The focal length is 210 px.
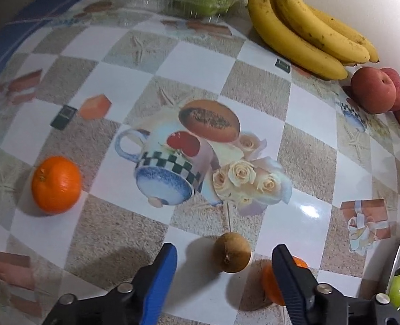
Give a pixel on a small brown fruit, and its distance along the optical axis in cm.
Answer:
(232,252), 11.8 cm

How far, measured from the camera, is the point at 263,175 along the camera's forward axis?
0.536 ft

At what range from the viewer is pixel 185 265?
13.1 cm

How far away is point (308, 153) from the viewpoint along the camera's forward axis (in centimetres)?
17.8

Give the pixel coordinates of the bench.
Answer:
(9, 29)

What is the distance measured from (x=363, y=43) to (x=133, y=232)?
37.6cm

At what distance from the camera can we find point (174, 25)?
225mm

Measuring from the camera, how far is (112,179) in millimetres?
146

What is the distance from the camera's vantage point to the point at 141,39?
20.4 centimetres

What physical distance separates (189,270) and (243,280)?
0.040 meters

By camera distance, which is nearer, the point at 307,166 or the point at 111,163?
the point at 111,163

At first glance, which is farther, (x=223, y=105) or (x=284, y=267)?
(x=223, y=105)

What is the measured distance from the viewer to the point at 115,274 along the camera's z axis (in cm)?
12.1

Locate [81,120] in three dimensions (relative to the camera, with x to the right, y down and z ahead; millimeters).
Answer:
(-104, -39, 160)

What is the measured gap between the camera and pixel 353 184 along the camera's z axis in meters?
0.176

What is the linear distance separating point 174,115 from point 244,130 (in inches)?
2.37

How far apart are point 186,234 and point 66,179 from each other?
0.091 metres

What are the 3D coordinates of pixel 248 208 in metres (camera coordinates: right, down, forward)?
(0.037, 0.034, 0.152)
